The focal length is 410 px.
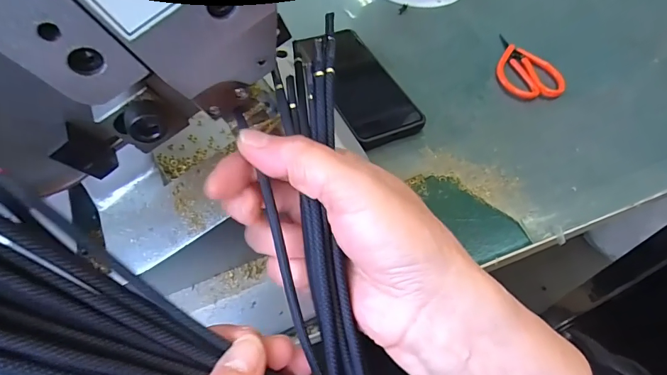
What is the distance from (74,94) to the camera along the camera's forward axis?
0.136 m

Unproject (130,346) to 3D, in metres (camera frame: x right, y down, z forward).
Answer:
(-0.069, 0.054, 0.139)

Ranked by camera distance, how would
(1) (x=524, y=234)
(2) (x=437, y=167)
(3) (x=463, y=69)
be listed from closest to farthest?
(1) (x=524, y=234), (2) (x=437, y=167), (3) (x=463, y=69)

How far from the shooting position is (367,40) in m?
0.477

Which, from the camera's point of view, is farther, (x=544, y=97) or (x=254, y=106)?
(x=544, y=97)

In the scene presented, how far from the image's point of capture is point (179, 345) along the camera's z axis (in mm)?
150

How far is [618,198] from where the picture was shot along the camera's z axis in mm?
375

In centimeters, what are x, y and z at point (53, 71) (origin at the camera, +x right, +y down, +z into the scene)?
(-8.7, -3.6, 12.7)

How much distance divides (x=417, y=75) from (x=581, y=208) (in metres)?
0.208

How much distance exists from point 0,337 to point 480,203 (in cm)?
33.5

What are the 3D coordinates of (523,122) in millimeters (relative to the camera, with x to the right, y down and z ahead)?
(198, -68, 428)

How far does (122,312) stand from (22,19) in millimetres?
93

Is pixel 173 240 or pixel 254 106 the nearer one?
pixel 254 106

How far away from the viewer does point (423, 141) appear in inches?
15.68

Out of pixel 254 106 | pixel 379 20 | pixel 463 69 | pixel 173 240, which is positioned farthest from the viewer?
pixel 379 20

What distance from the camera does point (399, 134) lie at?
0.391 m

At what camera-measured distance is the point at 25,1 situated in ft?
0.363

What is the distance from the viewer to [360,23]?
494 millimetres

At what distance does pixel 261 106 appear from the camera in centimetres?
20.0

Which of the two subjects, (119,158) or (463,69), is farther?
(463,69)

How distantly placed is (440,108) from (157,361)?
1.185 feet

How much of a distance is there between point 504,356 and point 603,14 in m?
0.536

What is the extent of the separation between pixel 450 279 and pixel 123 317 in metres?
0.118
